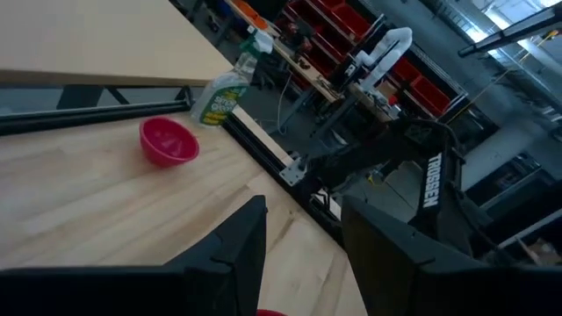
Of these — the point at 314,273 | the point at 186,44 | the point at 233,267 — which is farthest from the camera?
the point at 186,44

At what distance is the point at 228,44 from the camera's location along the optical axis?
145.66 inches

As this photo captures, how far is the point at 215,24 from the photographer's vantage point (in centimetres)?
366.7

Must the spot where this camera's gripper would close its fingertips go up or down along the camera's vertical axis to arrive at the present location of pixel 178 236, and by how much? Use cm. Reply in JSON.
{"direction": "down", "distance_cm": 10.5}

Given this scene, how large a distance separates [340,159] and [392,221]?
59.9cm

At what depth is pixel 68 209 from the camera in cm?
37.9

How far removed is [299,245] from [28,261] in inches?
19.23

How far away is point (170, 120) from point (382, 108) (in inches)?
102.13

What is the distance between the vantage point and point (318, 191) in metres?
0.803

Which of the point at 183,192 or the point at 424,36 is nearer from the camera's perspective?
the point at 183,192

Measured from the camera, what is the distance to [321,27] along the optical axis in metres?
4.519

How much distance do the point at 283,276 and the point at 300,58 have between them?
9.953ft

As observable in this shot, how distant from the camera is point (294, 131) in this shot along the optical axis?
3.768 m

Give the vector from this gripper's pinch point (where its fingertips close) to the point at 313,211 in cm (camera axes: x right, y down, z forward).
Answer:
(7.4, 12.1, 68.5)

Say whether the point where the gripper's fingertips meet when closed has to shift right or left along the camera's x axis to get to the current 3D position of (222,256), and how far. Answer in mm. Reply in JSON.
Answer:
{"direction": "left", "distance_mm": 23}

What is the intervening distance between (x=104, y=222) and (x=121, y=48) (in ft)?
1.532

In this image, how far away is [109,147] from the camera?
0.496 m

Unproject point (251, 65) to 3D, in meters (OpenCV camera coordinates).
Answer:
(-0.076, -0.233, 0.693)

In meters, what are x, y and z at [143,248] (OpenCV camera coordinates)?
(-0.202, 0.128, 0.410)

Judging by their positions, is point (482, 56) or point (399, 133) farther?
point (482, 56)

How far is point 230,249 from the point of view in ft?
0.211

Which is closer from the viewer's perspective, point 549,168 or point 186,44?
point 186,44

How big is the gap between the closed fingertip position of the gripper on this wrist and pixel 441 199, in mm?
317

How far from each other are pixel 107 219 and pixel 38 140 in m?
0.161

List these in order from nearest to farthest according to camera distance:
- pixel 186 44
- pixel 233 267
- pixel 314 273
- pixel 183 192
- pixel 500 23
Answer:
pixel 233 267
pixel 183 192
pixel 314 273
pixel 186 44
pixel 500 23

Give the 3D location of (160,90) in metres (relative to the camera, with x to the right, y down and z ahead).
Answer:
(-0.309, -0.176, 0.713)

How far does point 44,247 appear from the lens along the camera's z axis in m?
0.331
